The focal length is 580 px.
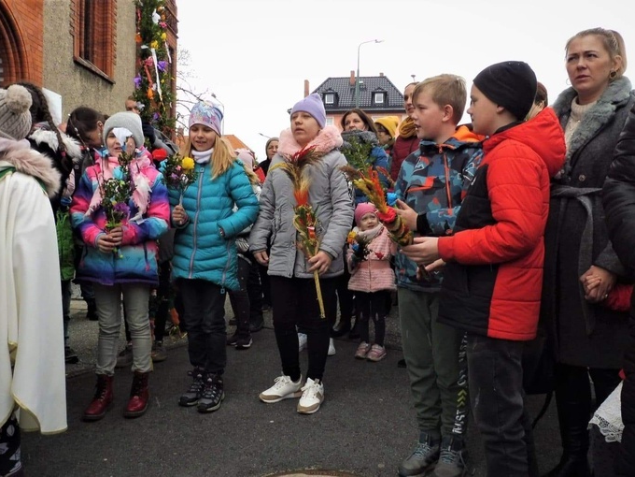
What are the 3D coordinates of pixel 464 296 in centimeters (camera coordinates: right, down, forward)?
(64, 26, 255)

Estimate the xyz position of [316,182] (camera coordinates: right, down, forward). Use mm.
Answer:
(-11, -396, 4126)

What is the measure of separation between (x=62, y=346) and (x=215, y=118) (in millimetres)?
2139

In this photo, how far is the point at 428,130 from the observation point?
3251 mm

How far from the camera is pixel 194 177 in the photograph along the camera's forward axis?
4198 mm

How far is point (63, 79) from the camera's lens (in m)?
11.6

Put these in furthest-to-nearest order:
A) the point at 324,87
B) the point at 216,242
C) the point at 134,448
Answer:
the point at 324,87
the point at 216,242
the point at 134,448

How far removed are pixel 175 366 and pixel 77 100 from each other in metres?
9.03

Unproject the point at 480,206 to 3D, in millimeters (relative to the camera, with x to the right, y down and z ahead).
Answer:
(710, -141, 2546)

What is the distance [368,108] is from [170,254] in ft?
193

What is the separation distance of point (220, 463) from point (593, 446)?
1.99m

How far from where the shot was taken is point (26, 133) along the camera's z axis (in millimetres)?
3083

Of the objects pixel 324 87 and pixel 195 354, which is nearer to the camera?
pixel 195 354

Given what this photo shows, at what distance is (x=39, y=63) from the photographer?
10.6m

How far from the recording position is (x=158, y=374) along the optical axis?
4.90 m

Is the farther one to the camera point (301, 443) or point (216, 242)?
point (216, 242)

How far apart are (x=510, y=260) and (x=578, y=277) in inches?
16.1

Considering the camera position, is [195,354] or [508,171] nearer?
[508,171]

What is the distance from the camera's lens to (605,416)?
2.00 m

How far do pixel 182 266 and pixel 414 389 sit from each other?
186 centimetres

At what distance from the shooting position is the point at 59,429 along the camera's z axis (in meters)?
2.76

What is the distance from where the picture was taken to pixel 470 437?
12.0ft

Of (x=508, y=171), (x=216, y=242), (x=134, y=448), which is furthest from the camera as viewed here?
(x=216, y=242)
